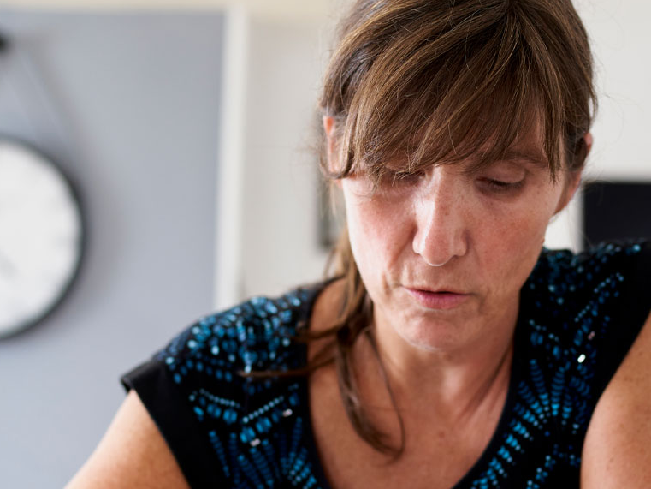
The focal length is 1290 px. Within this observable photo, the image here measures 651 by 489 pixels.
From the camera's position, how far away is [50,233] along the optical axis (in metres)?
3.81

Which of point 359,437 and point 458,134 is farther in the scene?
point 359,437

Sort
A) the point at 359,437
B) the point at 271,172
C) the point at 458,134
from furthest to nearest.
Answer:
1. the point at 271,172
2. the point at 359,437
3. the point at 458,134

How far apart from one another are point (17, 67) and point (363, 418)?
114 inches

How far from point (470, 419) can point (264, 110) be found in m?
2.83

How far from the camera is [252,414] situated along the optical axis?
49.5 inches

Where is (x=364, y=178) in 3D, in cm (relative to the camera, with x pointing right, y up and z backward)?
(3, 6, -113)

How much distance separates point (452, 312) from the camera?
1.14 metres

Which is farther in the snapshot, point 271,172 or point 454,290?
point 271,172

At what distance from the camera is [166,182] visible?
152 inches

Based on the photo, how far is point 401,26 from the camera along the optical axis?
112 centimetres

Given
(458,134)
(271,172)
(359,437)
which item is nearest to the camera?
(458,134)

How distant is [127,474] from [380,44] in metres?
0.46

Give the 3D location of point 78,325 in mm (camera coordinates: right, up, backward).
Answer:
(-705, -235, -3759)

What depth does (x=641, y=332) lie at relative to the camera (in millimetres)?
1211

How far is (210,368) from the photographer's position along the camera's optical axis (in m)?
1.26

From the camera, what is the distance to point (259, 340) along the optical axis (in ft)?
4.27

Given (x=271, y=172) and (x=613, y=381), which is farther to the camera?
(x=271, y=172)

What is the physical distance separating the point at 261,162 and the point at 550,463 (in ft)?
9.27

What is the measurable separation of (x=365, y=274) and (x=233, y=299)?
2583 mm

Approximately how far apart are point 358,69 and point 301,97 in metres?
2.91

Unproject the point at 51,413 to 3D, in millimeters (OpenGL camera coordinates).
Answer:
(-771, -479, -3705)

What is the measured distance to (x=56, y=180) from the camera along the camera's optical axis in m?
3.82
